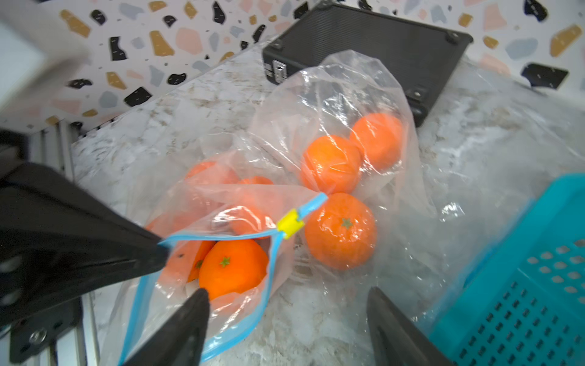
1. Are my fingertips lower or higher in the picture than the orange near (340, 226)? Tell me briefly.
In the picture, the fingertips appear lower than the orange near (340, 226).
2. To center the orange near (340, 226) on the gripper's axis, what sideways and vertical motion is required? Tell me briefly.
Move 4.9 cm to the right and 3.7 cm down.
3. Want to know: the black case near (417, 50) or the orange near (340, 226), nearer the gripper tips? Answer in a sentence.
Out of the black case near (417, 50) and the orange near (340, 226), the TCP is closer to the orange.
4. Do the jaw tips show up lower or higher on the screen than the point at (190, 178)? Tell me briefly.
In the picture, the jaw tips appear lower than the point at (190, 178).
